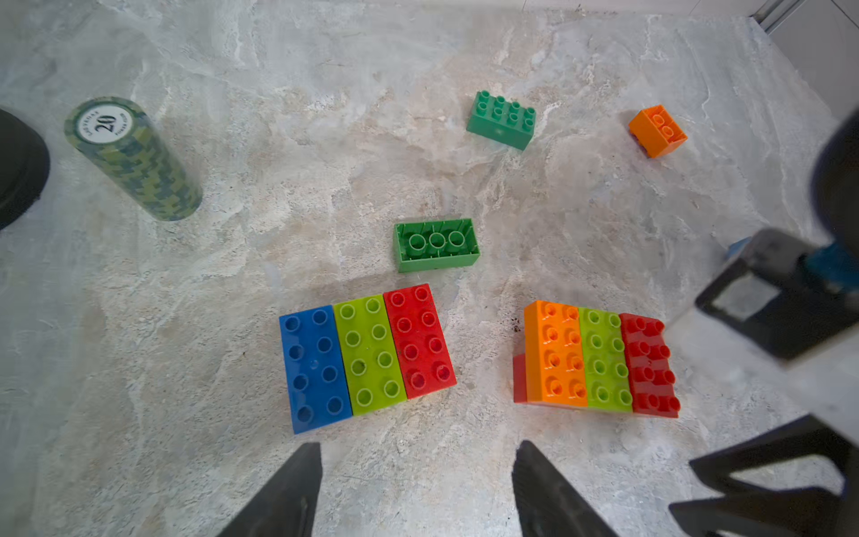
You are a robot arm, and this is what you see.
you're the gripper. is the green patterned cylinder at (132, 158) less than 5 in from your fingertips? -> No.
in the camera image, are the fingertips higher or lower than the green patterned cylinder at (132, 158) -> Lower.
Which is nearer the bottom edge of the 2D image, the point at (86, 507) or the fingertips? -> The point at (86, 507).
